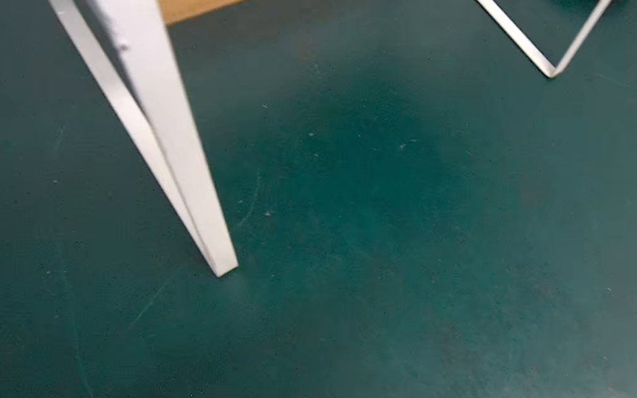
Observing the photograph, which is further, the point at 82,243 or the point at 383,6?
the point at 383,6

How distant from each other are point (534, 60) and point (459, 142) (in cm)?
10.7

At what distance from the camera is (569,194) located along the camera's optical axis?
274mm

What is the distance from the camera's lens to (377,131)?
0.295 metres

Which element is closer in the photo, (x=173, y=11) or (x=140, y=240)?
(x=173, y=11)

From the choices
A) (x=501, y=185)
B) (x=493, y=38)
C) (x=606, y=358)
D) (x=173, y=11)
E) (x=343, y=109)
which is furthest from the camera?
(x=493, y=38)

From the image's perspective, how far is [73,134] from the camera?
0.288 m

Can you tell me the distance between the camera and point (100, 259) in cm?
25.4

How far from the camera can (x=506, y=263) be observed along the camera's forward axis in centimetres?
25.0

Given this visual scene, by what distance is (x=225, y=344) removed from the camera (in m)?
0.232

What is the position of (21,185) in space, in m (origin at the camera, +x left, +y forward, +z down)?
(0.154, 0.273, -0.004)

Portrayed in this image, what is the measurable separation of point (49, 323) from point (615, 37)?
450 millimetres

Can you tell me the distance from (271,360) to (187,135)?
4.93 inches

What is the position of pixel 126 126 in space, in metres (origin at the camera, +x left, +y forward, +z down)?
(0.108, 0.290, -0.038)

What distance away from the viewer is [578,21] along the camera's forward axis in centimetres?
35.2

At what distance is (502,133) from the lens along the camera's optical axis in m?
0.296

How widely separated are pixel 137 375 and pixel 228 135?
0.138m

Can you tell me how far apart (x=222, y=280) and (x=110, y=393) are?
6.9 centimetres

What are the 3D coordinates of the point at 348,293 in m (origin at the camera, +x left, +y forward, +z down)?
(-0.018, 0.243, 0.051)

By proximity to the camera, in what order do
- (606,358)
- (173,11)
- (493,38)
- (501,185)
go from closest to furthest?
1. (173,11)
2. (606,358)
3. (501,185)
4. (493,38)

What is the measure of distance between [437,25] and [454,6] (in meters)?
0.029

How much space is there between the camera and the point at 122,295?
0.802 ft

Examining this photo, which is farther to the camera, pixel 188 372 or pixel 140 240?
pixel 140 240
